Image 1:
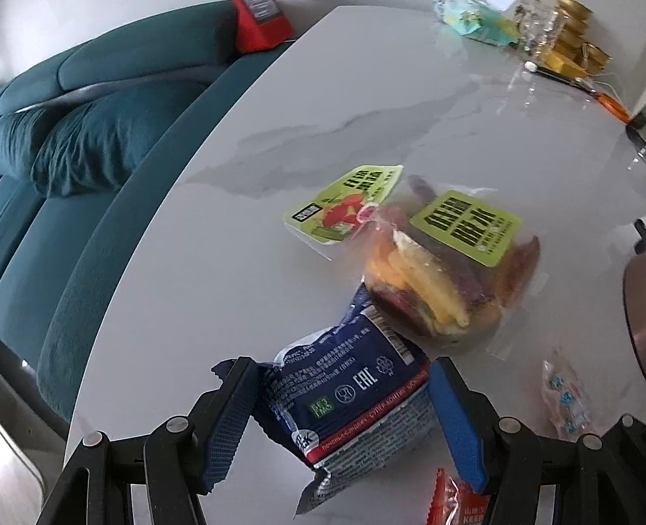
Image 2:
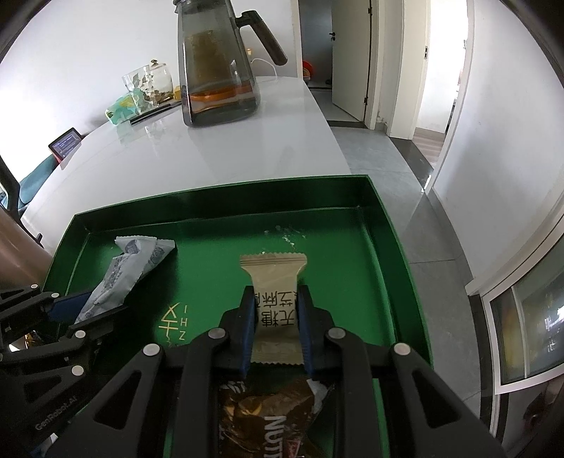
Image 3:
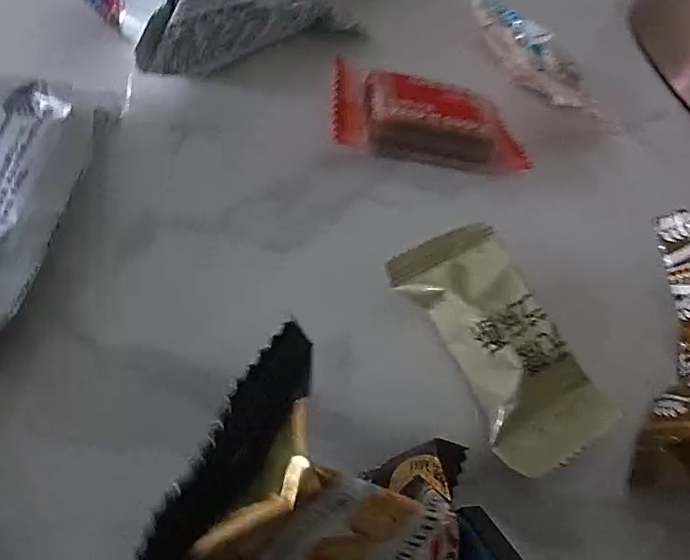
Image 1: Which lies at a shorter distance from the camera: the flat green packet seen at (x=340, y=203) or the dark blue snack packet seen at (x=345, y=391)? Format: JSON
{"answer": "dark blue snack packet"}
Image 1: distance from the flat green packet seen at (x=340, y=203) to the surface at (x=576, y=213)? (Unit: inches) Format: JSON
{"answer_in": 8.5}
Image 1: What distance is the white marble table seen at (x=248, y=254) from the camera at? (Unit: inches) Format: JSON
{"answer_in": 6.9}
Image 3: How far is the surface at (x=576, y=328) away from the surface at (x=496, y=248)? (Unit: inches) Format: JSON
{"answer_in": 1.5}
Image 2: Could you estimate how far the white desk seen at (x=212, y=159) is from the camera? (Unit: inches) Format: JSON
{"answer_in": 9.7}
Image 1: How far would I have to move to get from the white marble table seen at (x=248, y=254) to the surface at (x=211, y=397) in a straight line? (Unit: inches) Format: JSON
{"answer_in": 4.0}
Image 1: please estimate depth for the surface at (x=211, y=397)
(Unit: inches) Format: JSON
{"answer_in": 3.3}
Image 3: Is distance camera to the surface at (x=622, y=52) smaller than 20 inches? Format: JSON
{"answer": true}
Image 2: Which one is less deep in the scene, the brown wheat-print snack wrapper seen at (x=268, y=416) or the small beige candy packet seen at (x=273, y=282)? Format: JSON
{"answer": "brown wheat-print snack wrapper"}
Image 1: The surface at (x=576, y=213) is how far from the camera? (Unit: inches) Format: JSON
{"answer_in": 8.0}
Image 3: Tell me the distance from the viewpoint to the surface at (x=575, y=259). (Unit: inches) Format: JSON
{"answer_in": 6.7}
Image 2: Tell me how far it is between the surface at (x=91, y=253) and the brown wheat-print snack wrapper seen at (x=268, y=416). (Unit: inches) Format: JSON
{"answer_in": 8.8}
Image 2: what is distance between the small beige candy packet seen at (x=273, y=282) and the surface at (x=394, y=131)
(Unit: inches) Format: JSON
{"answer_in": 87.9}
